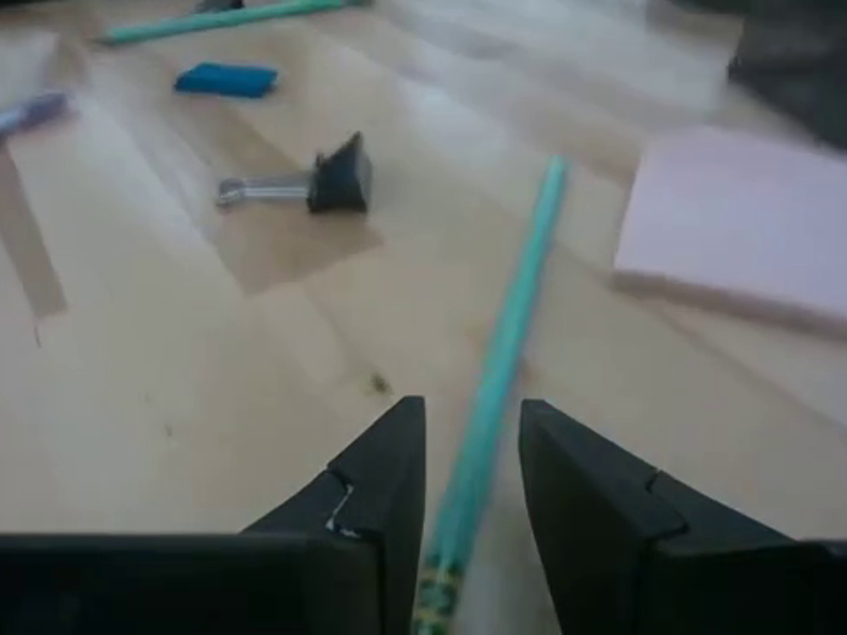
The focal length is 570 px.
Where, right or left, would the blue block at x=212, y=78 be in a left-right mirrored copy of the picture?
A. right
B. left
A
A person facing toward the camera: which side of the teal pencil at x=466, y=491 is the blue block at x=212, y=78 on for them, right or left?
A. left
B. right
B
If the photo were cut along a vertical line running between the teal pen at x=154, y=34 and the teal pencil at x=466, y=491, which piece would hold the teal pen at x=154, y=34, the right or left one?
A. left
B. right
A
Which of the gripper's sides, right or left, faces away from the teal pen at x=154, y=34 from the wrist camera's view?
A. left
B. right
B
